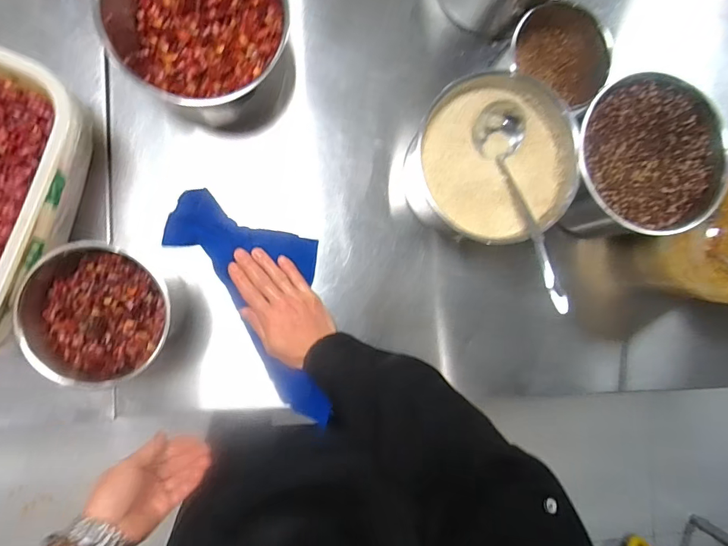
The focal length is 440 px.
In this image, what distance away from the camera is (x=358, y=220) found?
612 mm

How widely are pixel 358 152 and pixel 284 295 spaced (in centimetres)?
22.3

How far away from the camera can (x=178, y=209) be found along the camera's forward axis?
565 millimetres

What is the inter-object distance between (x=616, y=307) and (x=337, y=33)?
64.4 centimetres

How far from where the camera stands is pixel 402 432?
43.9 cm

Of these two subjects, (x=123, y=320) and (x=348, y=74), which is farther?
(x=348, y=74)

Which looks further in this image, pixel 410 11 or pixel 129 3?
pixel 410 11

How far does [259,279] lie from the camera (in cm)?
56.6

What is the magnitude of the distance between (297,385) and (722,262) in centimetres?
60.9

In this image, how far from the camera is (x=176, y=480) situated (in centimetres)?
51.4

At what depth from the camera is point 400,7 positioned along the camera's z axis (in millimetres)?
610

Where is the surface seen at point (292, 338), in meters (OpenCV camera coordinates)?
(-0.090, 0.081, 0.546)

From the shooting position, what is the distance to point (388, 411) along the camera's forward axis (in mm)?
460

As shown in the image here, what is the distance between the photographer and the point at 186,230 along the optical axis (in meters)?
0.566

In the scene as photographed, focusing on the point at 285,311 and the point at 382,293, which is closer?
the point at 285,311

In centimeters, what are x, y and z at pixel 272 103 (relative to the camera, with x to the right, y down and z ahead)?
(-12.6, -23.4, 60.3)

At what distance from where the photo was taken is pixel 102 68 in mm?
565

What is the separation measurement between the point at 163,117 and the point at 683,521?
196.1cm

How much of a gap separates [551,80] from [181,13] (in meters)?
0.496

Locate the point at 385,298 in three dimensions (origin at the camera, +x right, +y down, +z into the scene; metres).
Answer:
(0.031, 0.036, 0.615)

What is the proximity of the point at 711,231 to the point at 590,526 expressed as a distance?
156.5 cm
